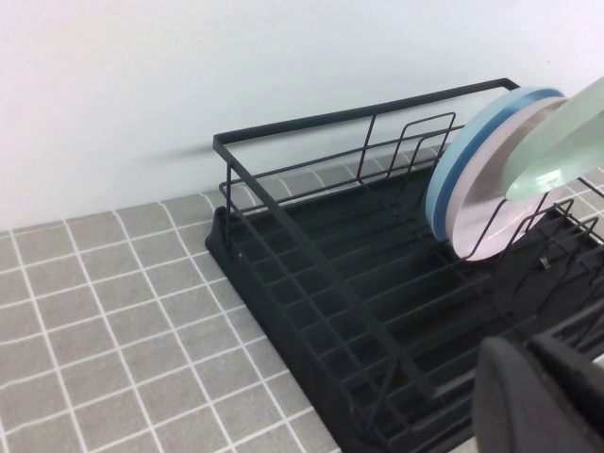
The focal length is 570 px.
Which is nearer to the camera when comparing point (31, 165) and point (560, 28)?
point (31, 165)

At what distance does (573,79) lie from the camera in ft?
2.69

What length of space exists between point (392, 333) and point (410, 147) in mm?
317

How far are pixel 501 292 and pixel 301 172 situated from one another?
0.876 ft

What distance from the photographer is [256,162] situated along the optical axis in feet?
2.09

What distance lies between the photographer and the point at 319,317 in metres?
0.52

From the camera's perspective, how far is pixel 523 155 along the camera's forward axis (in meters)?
0.50

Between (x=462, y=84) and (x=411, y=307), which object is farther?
(x=462, y=84)

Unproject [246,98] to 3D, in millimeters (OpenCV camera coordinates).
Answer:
(-51, -135, 566)

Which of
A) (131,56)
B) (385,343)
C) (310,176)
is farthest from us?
(310,176)

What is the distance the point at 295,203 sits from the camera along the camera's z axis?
63.3 cm

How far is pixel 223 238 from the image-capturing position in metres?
0.55

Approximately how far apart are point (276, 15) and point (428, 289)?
29.6cm

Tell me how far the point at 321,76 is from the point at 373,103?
91mm

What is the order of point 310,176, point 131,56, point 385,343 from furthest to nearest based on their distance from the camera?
point 310,176
point 131,56
point 385,343

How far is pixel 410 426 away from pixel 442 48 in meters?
0.42

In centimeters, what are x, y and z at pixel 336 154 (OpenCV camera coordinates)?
(4.6, -9.7, 69.1)

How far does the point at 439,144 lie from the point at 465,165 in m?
0.26

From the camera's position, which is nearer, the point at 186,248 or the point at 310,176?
the point at 186,248

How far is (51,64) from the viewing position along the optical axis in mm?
455

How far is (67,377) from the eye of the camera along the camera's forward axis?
450 mm

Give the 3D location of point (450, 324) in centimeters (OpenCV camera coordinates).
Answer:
(14.3, 8.5, 53.7)

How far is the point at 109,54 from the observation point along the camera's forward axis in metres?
0.47
